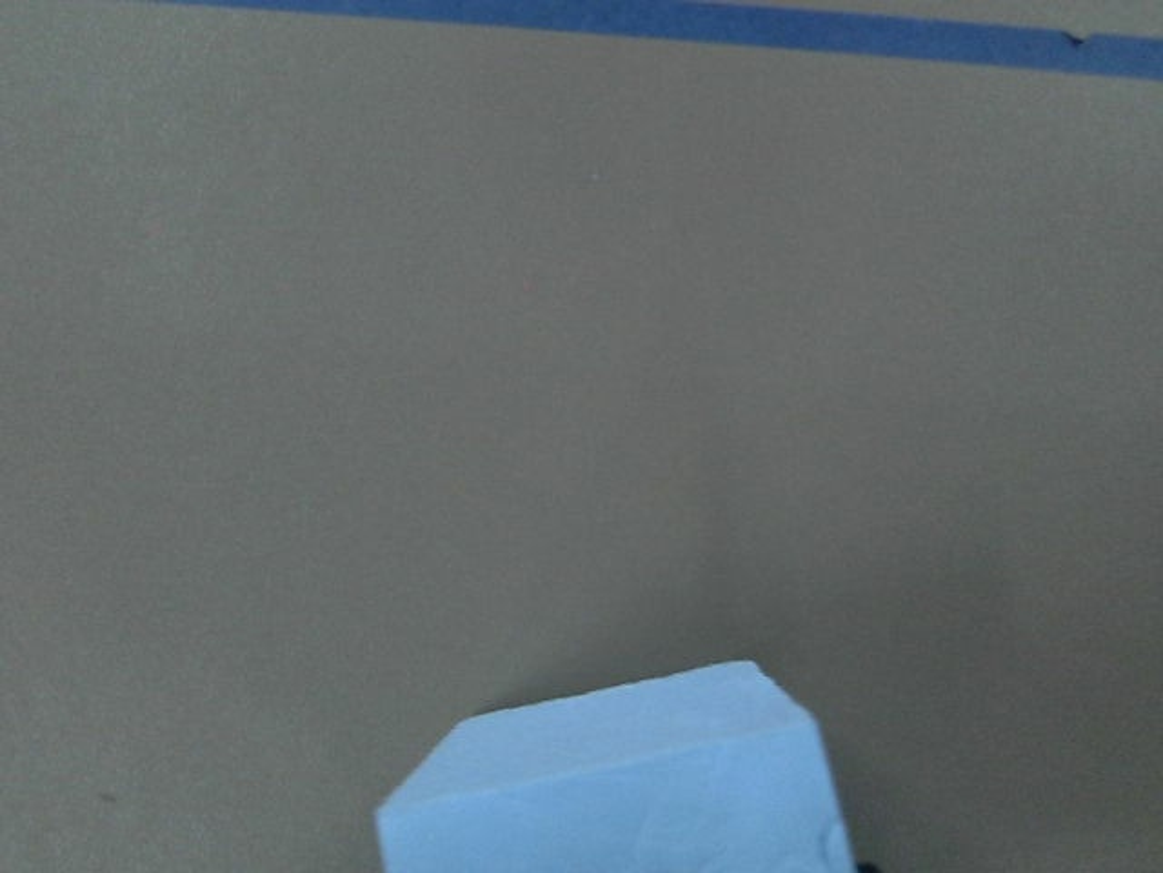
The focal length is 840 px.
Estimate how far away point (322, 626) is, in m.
0.185
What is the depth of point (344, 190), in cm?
19.7
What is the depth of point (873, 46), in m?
0.192
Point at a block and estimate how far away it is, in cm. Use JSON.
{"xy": [618, 782], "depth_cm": 11.4}
